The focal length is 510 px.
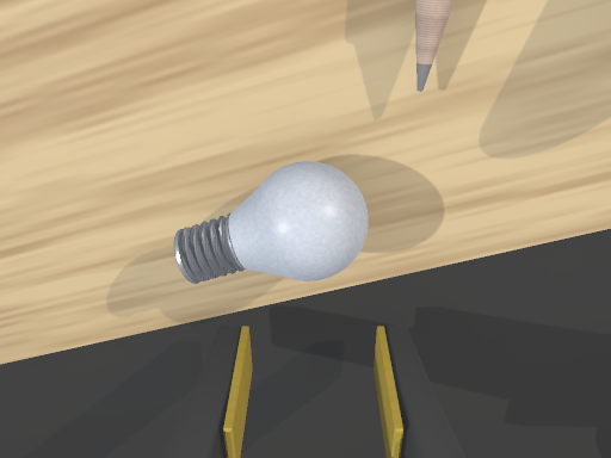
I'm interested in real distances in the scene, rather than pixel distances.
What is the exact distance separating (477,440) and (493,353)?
1.39 inches

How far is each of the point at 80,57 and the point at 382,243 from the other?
0.072 m

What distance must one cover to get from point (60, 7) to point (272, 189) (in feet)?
0.164

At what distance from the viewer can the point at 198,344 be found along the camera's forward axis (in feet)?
0.437

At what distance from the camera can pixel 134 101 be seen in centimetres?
9.9

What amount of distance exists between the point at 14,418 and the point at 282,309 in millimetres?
91

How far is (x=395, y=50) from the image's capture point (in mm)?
93

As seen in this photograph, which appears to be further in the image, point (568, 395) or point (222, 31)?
point (568, 395)

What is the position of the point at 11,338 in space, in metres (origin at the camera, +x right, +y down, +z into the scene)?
(-0.077, 0.028, 0.132)

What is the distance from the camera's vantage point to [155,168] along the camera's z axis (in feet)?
0.349

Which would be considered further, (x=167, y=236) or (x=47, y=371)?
(x=47, y=371)

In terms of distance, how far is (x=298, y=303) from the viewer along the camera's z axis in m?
0.126

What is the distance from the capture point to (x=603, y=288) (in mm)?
121

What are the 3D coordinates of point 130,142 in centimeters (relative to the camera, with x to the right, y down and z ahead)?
(-3.6, -1.8, 10.3)

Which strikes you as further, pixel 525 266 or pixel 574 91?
pixel 525 266

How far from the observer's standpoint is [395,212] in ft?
0.362

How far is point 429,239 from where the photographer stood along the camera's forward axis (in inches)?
4.47
